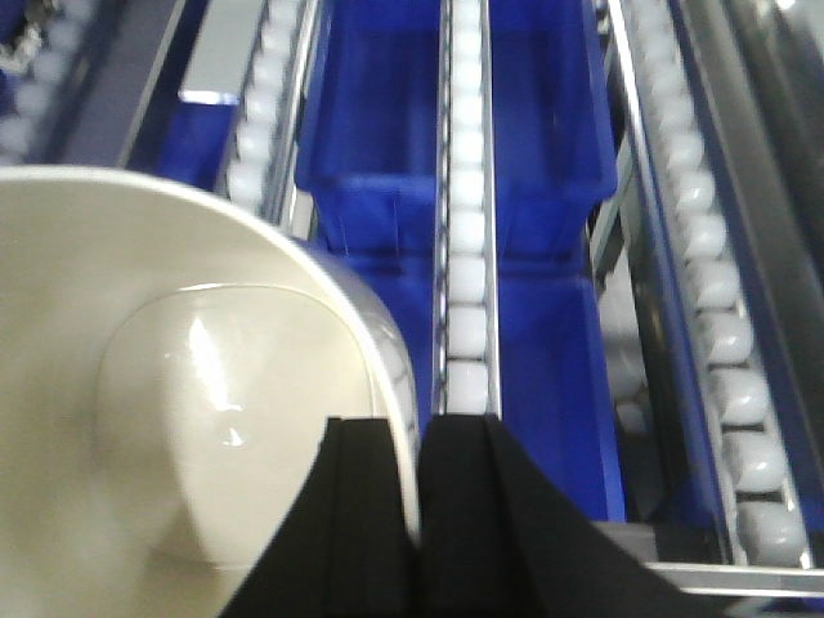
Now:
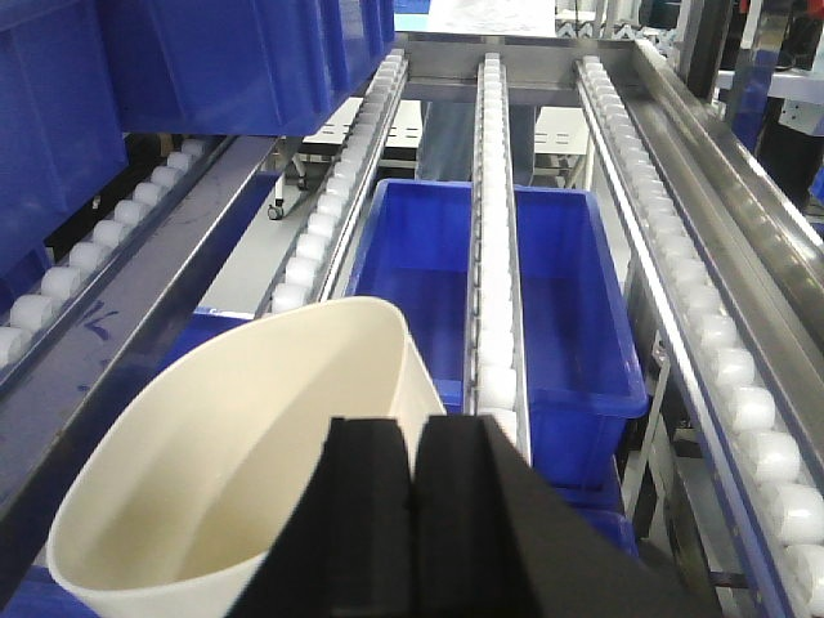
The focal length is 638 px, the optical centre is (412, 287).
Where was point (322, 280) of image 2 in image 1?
[289, 109]
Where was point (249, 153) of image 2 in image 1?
out of view
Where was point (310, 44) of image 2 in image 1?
out of view
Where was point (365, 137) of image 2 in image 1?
out of view
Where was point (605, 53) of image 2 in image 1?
out of view
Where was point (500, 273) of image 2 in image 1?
[472, 94]
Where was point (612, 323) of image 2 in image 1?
[590, 98]
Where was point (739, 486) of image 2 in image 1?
[681, 312]
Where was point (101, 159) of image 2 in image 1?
out of view
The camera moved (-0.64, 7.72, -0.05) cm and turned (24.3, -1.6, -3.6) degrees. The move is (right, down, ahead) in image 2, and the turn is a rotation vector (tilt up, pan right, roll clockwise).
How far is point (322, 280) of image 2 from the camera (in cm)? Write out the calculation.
Match in image 1: (289, 109)
Lens distortion: small
Corrected for the turn = (289, 109) rotated by (-24.3, 1.6, 3.6) degrees = (313, 378)
Shift in y = 378 - 280 = 98 px
Pixels from centre = 378 - 287 = 91 px
Depth = (focal length * move down - pixels from centre * move ahead) / shift = (638 * 7.72 - 91 * (-0.05)) / 98 = (4925.36 - (-4.55)) / 98 = 4929.91 / 98 = 50.3 cm
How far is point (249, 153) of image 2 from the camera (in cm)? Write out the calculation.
Match in image 1: out of view, so can't triangulate
Depth by eye ≈ 61.5 cm
